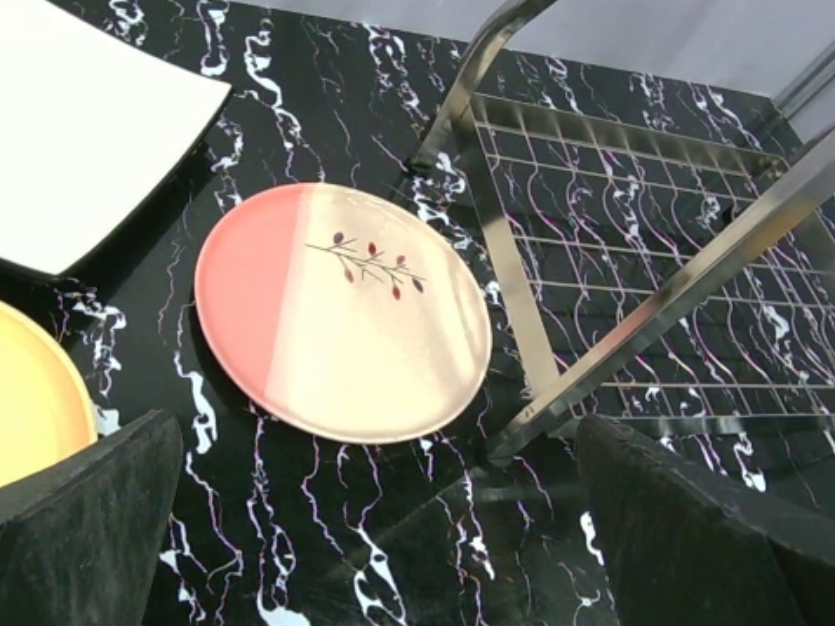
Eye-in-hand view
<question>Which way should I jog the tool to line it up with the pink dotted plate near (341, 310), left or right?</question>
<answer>Left, I think.</answer>
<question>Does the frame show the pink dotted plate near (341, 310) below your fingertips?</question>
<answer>No.</answer>
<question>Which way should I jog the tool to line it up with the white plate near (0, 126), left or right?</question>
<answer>Left, I think.</answer>
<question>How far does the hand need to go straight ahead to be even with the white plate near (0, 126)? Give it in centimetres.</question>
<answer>Around 29.3 cm forward.</answer>
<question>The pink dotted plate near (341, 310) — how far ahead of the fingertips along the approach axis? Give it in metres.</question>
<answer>Approximately 0.236 m.</answer>
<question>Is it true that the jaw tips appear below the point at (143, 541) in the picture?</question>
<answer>No.</answer>
